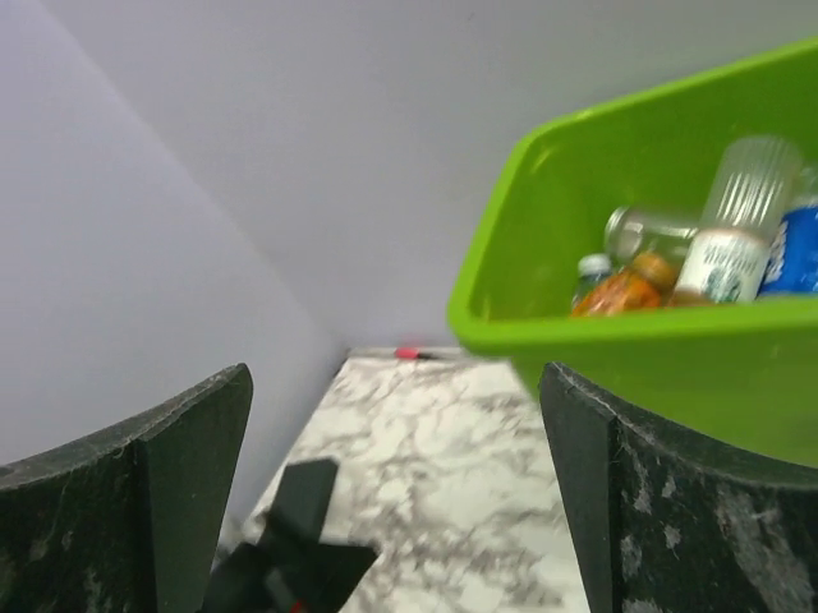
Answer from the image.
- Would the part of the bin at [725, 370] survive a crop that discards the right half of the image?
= no
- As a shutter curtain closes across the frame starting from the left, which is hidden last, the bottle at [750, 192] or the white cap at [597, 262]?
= the bottle
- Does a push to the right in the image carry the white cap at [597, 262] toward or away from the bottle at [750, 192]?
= toward
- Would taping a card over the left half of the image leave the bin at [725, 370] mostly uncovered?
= yes
